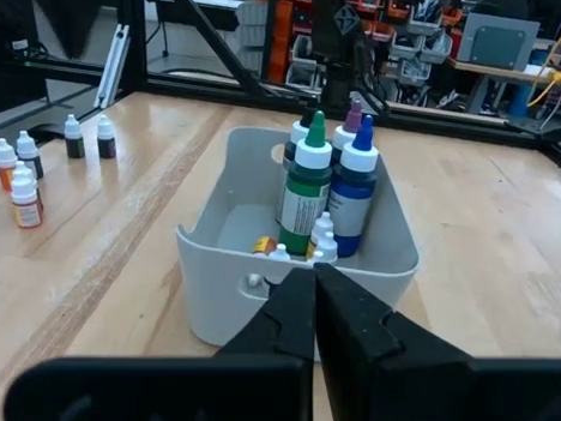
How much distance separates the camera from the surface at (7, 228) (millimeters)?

321 mm.

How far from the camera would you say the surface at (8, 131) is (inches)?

84.8 in.

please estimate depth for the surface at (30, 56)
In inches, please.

26.8 in.

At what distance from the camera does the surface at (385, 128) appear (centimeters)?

68.2 cm.

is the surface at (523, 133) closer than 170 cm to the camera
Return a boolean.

True

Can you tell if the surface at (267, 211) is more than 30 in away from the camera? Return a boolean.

False

